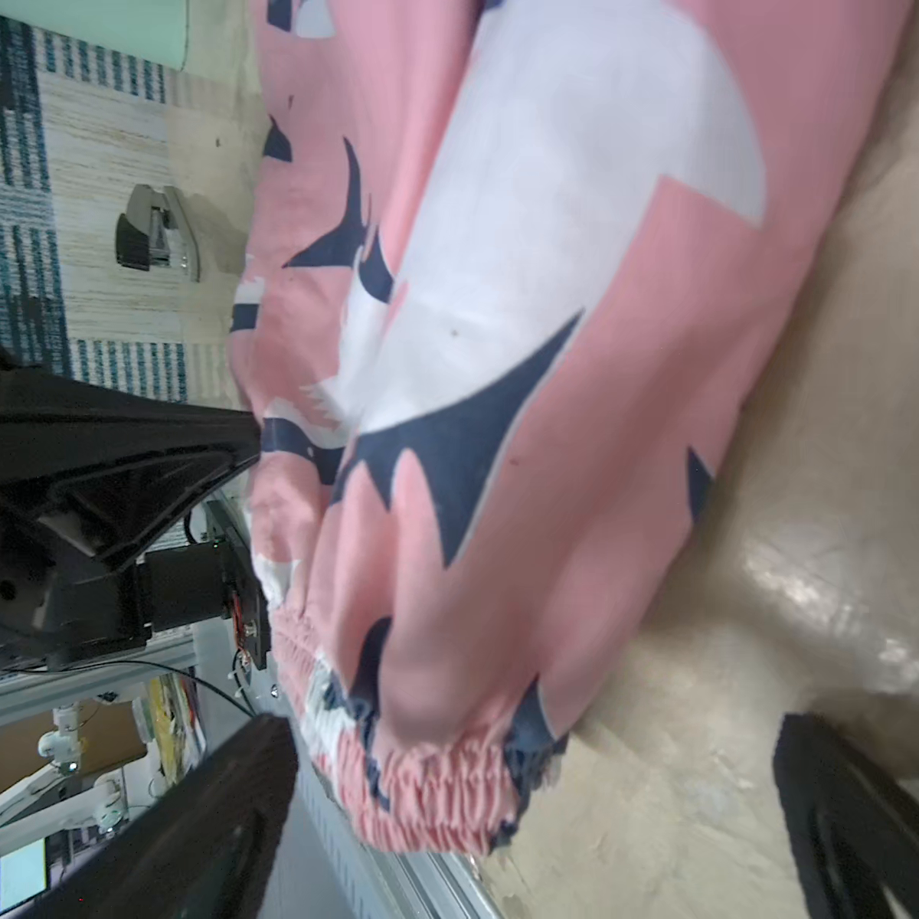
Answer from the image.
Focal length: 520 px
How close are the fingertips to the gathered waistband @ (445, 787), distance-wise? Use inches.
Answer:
roughly 0.8in
